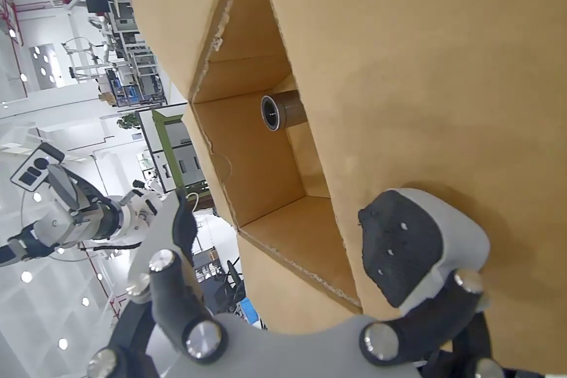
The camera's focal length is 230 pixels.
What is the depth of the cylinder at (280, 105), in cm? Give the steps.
Real size: about 4.8 cm
Edges: (277, 93), (287, 127)
Size in the image = sqrt((287 - 277)^2 + (127 - 93)^2) = 35 px
Depth = focal length * real size / size in the image = 230 * 4.8 / 35 = 31.5 cm
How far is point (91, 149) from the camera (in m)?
5.35
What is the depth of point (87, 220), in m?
0.30
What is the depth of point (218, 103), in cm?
38.5
